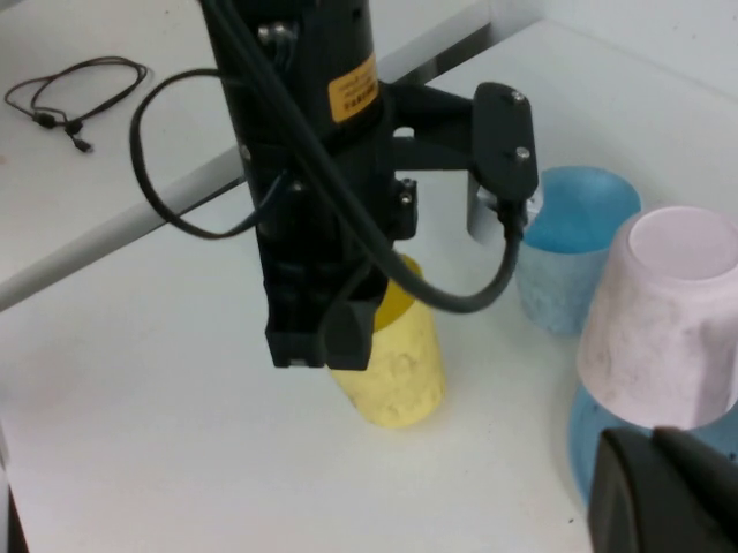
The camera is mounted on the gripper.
depth from camera for pixel [164, 295]
About 56.1 cm from the camera.
How far from the camera would you say pixel [352, 442] is?
Roughly 43.3 cm.
Estimate, in the real 3D scene, the distance from pixel [716, 81] to pixel [325, 507].
I get 47.6 cm.
Depth comparison between pixel [716, 81] and pixel [50, 19]: which is farther?
Pixel [50, 19].
Could you tell me how far apart pixel [164, 295] and pixel [352, 442] really are?
Just about 21.9 cm.
